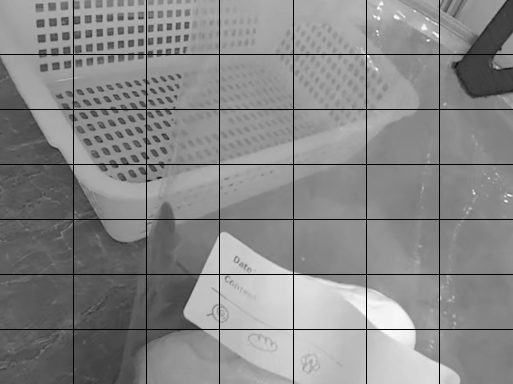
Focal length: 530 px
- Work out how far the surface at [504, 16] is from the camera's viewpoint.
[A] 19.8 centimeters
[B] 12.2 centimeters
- [A]
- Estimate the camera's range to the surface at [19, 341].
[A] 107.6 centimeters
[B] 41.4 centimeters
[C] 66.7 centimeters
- [B]
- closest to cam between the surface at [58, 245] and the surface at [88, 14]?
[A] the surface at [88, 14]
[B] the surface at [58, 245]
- [B]
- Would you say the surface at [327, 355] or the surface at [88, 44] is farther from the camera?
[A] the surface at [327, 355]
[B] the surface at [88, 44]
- [B]
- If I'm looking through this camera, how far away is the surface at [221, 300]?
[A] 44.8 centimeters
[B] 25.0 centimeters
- [B]
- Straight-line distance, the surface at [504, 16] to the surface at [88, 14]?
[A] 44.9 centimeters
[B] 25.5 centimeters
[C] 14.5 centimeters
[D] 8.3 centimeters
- [A]
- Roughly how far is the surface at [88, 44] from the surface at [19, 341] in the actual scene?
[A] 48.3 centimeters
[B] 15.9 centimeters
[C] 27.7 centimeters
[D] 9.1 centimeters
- [C]
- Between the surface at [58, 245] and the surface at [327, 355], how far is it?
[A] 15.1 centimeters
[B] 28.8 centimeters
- [B]
